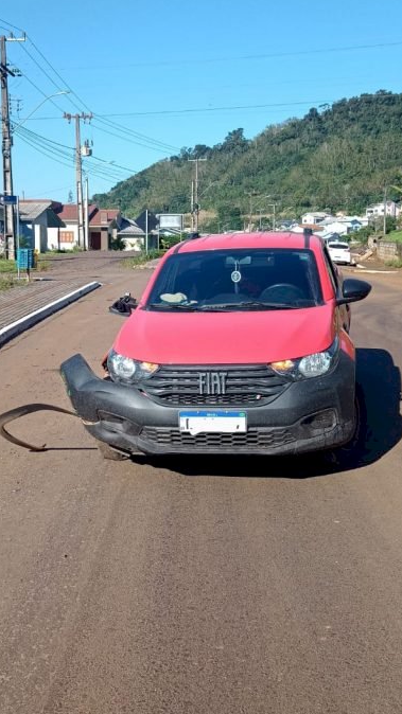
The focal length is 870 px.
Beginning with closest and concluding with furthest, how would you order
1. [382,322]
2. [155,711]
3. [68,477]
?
[155,711], [68,477], [382,322]

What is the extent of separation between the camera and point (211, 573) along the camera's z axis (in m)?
4.46

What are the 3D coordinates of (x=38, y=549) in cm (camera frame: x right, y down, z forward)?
(-90, 107, 481)

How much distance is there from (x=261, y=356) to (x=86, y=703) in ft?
9.36

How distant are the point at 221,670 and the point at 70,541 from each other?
1626 mm

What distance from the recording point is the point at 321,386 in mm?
5615

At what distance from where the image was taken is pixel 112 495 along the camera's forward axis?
5.75 metres

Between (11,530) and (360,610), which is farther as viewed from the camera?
(11,530)

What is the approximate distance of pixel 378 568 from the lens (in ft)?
14.8

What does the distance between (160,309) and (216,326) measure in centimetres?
77

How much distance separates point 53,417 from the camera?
8.17 metres

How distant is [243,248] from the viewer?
297 inches

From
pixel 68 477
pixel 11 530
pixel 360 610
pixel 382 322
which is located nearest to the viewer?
pixel 360 610

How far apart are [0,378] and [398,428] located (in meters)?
4.90

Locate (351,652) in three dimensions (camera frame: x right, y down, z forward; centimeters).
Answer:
(63, 124, 364)

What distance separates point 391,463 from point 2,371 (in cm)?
586

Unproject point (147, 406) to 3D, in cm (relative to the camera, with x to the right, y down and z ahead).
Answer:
(-35, 32, 565)

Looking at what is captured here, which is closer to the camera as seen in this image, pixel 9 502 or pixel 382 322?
pixel 9 502

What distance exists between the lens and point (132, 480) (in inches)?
239

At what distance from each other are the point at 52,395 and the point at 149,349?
3307mm

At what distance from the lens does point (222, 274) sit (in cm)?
734

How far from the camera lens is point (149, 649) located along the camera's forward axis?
3685mm

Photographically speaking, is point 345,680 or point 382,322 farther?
point 382,322
